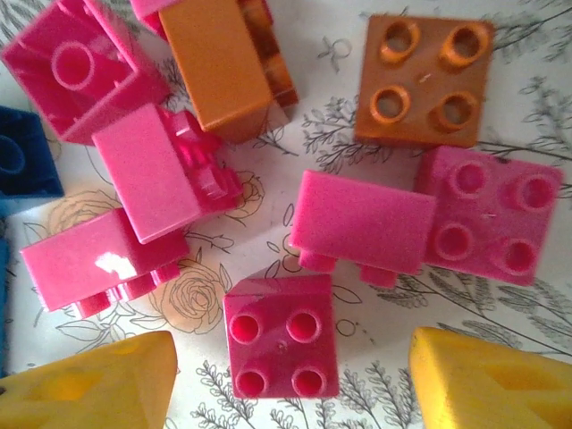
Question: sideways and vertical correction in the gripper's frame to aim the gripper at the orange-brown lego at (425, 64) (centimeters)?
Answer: 3.4 to the right, 6.9 up

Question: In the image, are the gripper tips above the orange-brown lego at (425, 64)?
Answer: no

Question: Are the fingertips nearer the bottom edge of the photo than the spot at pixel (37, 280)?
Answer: yes

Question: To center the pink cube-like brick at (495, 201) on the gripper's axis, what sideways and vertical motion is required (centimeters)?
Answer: 5.1 to the right, 3.7 up

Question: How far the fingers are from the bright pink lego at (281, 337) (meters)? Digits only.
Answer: 0.006

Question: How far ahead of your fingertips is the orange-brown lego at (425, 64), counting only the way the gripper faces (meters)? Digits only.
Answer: 0.025

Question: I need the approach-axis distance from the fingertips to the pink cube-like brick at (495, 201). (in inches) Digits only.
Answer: 0.4

